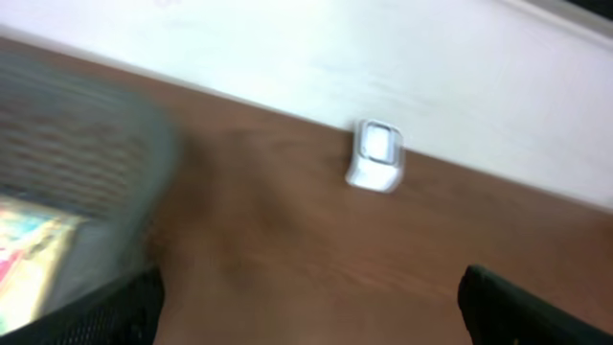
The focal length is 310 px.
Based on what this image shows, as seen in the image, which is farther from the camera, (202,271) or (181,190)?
(181,190)

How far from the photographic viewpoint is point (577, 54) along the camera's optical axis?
54.0cm

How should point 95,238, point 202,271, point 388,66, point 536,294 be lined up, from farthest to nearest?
1. point 536,294
2. point 388,66
3. point 202,271
4. point 95,238

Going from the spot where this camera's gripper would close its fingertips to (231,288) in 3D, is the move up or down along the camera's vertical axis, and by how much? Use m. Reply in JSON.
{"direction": "down", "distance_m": 0.139}

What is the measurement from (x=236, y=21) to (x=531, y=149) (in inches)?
28.12

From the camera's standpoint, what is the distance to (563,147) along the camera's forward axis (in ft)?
2.367

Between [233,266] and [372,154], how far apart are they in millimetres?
330

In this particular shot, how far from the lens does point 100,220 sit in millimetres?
414

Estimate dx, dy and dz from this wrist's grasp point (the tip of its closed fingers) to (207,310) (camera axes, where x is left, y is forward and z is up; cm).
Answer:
(14.2, 34.1, -16.0)

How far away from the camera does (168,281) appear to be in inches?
17.38

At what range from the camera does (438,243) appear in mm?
624

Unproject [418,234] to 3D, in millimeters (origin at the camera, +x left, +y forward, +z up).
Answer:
(-219, 623, -123)

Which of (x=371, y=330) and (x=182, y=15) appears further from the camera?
(x=182, y=15)

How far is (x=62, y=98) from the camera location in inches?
10.77

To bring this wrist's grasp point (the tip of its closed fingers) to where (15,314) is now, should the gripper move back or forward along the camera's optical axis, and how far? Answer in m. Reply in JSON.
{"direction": "forward", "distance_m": 0.240}

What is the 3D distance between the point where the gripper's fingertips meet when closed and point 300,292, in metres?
0.423

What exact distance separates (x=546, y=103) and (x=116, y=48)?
2.817ft

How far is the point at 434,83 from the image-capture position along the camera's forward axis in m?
0.606

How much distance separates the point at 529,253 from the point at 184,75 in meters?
0.837

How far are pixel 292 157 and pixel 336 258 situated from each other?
8.59 inches

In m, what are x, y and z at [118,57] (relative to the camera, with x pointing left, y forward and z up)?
(0.375, 0.605, 0.226)

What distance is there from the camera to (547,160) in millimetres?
761

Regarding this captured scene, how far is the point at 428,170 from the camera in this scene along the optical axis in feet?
2.425

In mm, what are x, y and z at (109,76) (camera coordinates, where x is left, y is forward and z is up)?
(395, 611, 192)

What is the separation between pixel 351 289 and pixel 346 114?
363mm

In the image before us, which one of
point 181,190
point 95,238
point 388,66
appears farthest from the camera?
point 388,66
